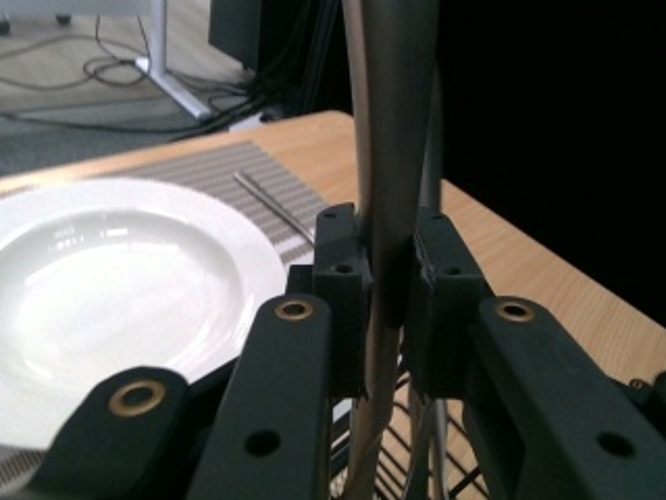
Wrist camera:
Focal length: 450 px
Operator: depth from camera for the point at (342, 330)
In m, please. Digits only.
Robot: 0.081
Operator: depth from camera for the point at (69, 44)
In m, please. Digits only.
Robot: 2.082
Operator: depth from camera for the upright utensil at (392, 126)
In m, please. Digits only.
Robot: 0.077
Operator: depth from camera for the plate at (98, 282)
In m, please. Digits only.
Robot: 0.308
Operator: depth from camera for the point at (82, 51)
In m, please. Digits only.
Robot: 2.068
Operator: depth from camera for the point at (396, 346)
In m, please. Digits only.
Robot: 0.099
